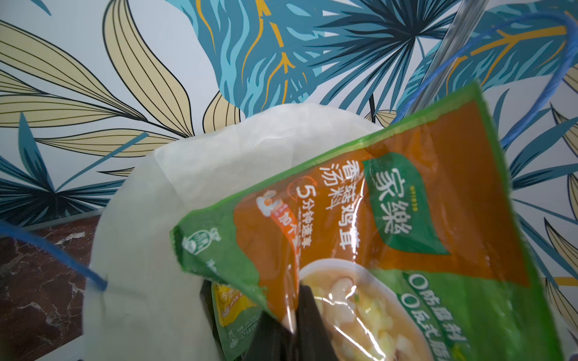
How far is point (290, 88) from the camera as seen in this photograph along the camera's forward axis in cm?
43.0

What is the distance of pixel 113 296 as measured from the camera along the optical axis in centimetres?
12.2

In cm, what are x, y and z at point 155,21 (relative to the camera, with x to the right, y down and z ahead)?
(-18.9, -21.1, 28.7)

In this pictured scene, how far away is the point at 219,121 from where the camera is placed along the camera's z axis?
42.4cm

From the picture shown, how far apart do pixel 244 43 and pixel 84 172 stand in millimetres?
389

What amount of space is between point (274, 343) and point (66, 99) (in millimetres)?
449

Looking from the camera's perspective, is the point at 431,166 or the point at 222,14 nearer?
the point at 431,166

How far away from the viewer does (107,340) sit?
0.11m

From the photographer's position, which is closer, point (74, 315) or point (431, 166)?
point (431, 166)

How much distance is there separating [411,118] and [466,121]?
1.8 cm

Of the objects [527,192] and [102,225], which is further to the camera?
[527,192]

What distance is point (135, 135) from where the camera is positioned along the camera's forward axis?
0.38 meters

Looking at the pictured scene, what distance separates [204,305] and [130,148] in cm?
32.2

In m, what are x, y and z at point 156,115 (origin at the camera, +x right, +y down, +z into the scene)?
(-0.243, -0.111, 0.372)

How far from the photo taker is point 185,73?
34.4 centimetres

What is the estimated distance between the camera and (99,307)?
11.2 cm

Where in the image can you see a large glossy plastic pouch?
[406,234]

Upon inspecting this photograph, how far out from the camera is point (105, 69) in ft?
0.99
